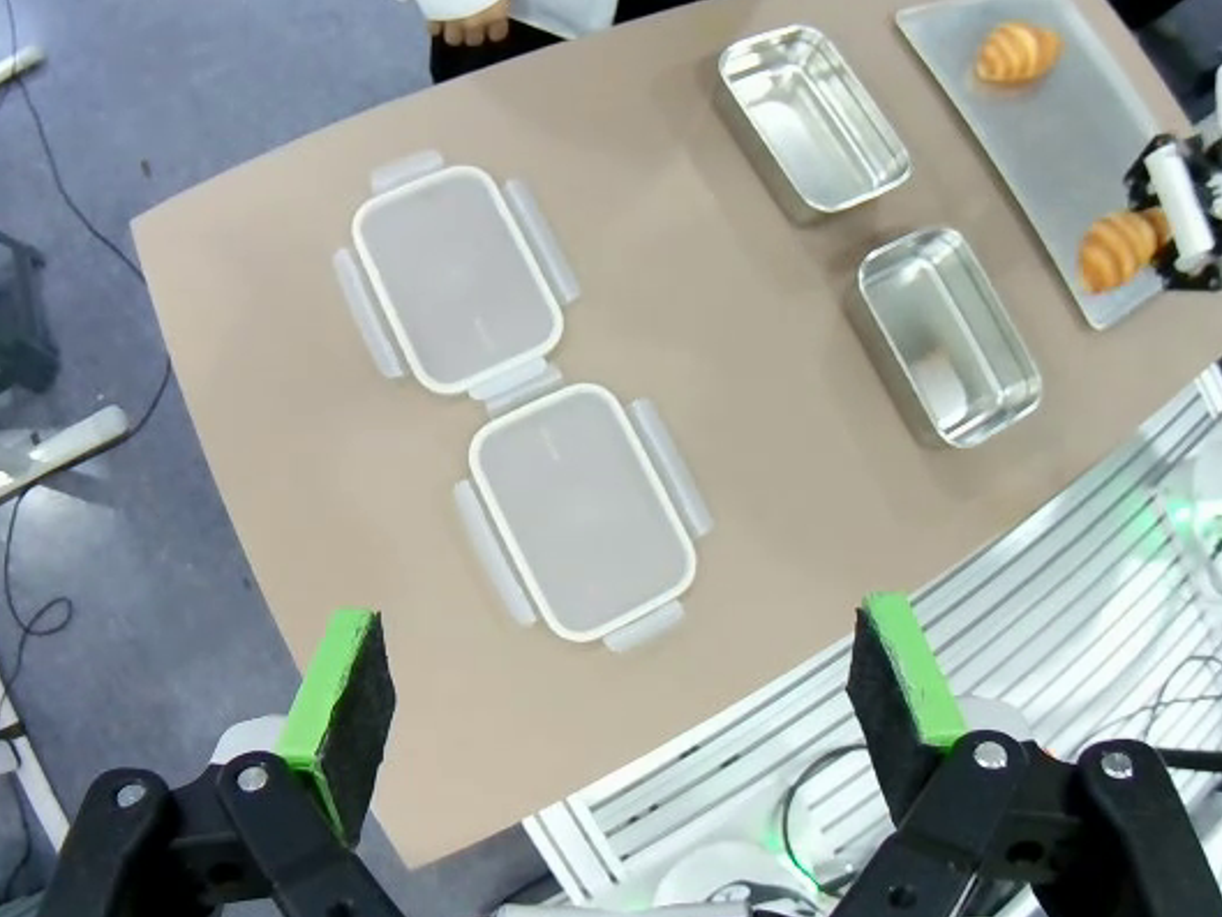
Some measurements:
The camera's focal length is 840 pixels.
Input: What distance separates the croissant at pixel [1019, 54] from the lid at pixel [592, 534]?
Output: 69.3 cm
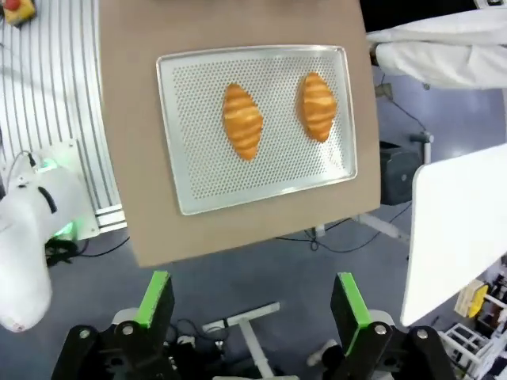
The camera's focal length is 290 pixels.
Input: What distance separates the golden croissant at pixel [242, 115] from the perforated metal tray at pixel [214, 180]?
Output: 14.0 cm
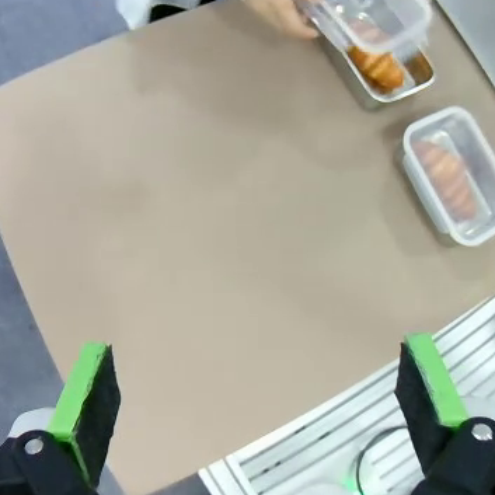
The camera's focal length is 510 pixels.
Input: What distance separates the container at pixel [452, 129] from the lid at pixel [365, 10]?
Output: 22.5 cm
